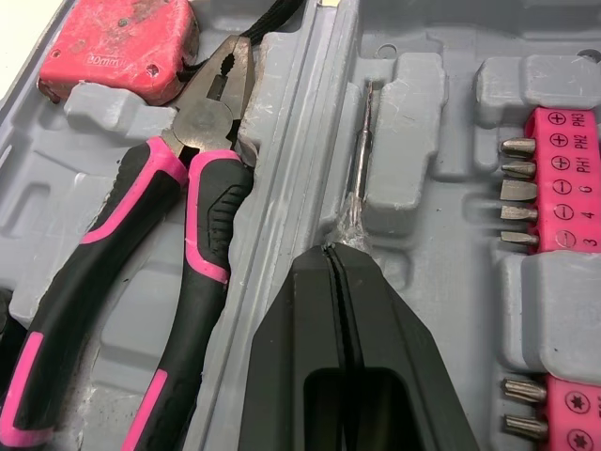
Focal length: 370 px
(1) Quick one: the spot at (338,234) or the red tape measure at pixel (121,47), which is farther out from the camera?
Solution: The red tape measure at pixel (121,47).
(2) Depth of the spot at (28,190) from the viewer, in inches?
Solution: 5.6 inches.
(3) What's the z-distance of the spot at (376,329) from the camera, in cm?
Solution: 6.4 centimeters.
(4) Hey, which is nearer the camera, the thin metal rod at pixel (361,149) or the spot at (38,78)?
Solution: The thin metal rod at pixel (361,149).
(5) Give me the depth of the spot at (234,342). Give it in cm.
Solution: 10.1 centimeters.
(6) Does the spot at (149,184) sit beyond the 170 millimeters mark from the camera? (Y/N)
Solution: N.
